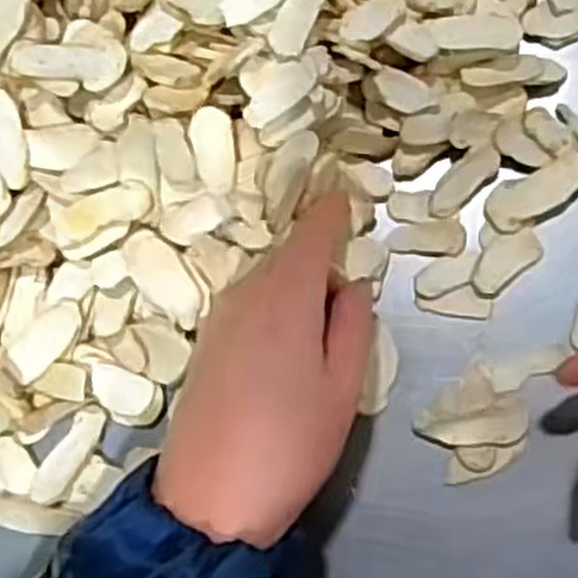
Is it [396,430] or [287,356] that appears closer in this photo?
[287,356]

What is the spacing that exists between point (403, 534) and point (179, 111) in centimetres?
20.8

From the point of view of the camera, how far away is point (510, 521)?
1.278 ft

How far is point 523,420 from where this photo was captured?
15.03 inches

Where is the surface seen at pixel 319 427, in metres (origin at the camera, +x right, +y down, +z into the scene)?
(0.011, 0.049, 0.325)

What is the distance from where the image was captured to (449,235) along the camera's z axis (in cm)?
39.6

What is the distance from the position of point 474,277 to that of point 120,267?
156mm

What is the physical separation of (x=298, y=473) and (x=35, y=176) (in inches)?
7.21

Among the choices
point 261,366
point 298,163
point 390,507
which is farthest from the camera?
point 390,507

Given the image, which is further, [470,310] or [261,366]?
[470,310]

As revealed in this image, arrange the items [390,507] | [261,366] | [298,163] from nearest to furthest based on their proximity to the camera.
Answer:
[261,366] < [298,163] < [390,507]

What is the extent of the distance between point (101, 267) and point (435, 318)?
0.15 m

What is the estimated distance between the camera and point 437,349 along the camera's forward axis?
396 millimetres

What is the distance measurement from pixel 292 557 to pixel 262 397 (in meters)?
0.06

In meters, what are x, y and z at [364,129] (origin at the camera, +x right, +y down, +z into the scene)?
(0.033, -0.071, 0.387)

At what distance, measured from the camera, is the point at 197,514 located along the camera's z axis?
0.31 m

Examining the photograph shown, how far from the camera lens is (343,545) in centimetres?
40.2

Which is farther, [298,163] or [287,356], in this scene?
[298,163]

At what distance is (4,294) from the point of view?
0.41 metres

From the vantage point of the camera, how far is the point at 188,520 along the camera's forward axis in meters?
0.31

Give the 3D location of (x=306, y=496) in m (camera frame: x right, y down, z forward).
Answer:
(0.007, 0.073, 0.320)

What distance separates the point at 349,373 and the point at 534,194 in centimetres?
12.5

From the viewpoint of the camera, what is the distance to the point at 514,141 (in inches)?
15.15
